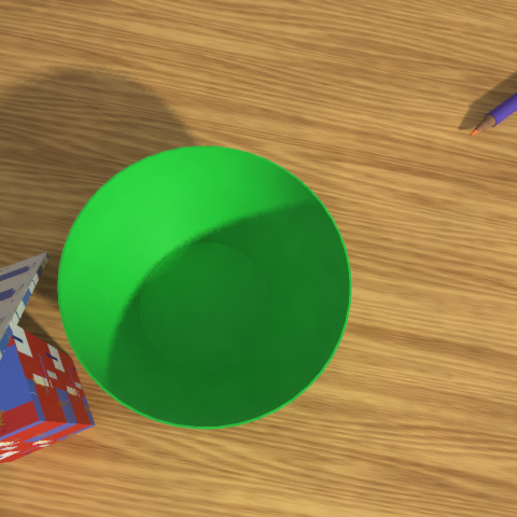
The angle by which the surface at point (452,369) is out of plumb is 90 deg.
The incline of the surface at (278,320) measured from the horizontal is 56 deg.
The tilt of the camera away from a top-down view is 19 deg.
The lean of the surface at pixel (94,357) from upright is 20 deg.
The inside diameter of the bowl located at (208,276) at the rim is 138 mm.
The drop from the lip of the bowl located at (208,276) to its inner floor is 62 mm.
